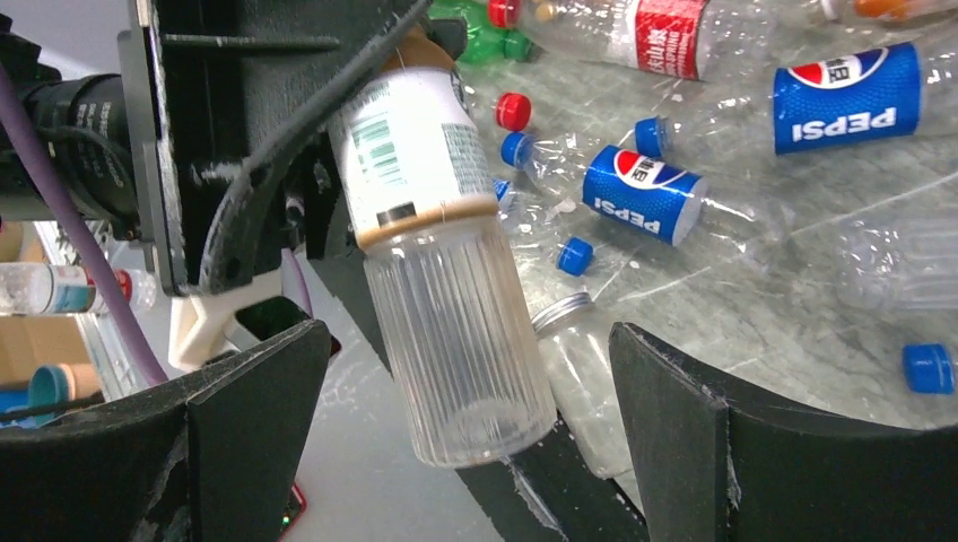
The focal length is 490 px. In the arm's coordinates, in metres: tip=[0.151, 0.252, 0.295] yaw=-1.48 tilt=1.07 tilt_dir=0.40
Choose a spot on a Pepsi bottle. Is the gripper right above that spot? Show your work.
Pepsi bottle: pixel (879, 93)
Where the gripper would land: (489, 330)
Gap right in the picture: about 0.151 m
Gap up in the picture: about 0.143 m
Picture right, in the arm's axes = (cos(yaw), sin(yaw)) = (cos(-1.48), sin(-1.48)) = (0.091, -0.996)
Picture up, in the arm's axes = (-sin(yaw), cos(yaw)) = (0.996, 0.091)
Move = gap right * picture right + gap up * picture up = 0.151 * (0.091, -0.996) + 0.143 * (0.996, 0.091) = (0.156, -0.137) m
Target = tip + move = (0.151, 0.252) + (0.156, -0.137) = (0.307, 0.115) m
Distance to move = sqrt(0.156^2 + (-0.137)^2) = 0.208 m
Lined up (within 0.02 m)? 0.208 >= 0.02, so no
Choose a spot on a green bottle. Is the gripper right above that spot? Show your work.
Green bottle: pixel (497, 44)
Where the gripper would land: (489, 330)
Gap right in the picture: about -0.122 m
Gap up in the picture: about 0.262 m
Picture right, in the arm's axes = (cos(yaw), sin(yaw)) = (cos(-1.48), sin(-1.48)) = (0.091, -0.996)
Picture up, in the arm's axes = (-sin(yaw), cos(yaw)) = (0.996, 0.091)
Move = gap right * picture right + gap up * picture up = -0.122 * (0.091, -0.996) + 0.262 * (0.996, 0.091) = (0.250, 0.145) m
Target = tip + move = (0.151, 0.252) + (0.250, 0.145) = (0.401, 0.397) m
Distance to move = sqrt(0.250^2 + 0.145^2) = 0.289 m
Lined up (within 0.02 m)? 0.289 >= 0.02, so no
